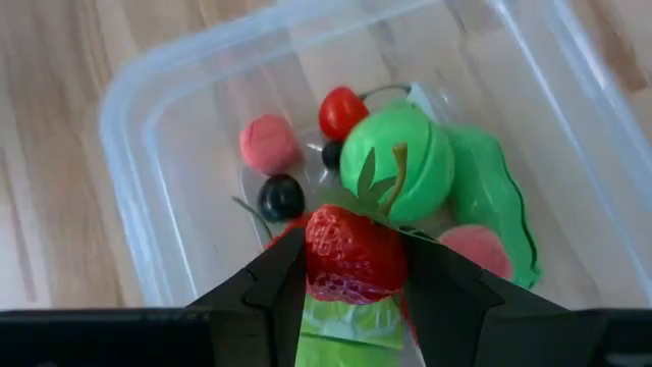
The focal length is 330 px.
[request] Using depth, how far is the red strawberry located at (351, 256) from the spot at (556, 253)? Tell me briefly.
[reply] That's roughly 13.8 centimetres.
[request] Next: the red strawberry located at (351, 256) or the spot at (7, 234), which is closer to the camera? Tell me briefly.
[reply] The red strawberry located at (351, 256) is nearer.
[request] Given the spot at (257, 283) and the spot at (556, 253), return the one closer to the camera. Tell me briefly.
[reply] The spot at (257, 283) sits closer.
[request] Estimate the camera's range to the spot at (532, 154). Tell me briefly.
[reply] 17.4 centimetres, roughly.
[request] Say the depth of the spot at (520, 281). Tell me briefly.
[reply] 13.8 centimetres from the camera.
